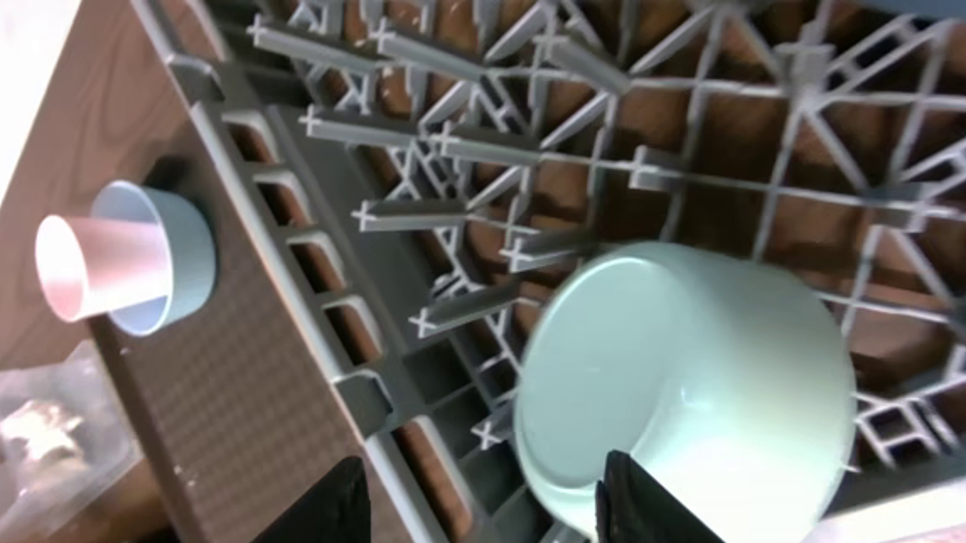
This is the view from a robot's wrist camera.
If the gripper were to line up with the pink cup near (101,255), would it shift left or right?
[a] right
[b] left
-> [b] left
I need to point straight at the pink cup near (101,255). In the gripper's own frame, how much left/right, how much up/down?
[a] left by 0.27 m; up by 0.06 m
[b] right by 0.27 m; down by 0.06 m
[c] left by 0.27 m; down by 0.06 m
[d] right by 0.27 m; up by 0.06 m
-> [c] left by 0.27 m; down by 0.06 m
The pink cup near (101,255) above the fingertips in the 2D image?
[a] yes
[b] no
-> [a] yes
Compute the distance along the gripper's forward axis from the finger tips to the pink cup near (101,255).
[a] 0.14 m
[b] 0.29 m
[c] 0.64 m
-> [b] 0.29 m
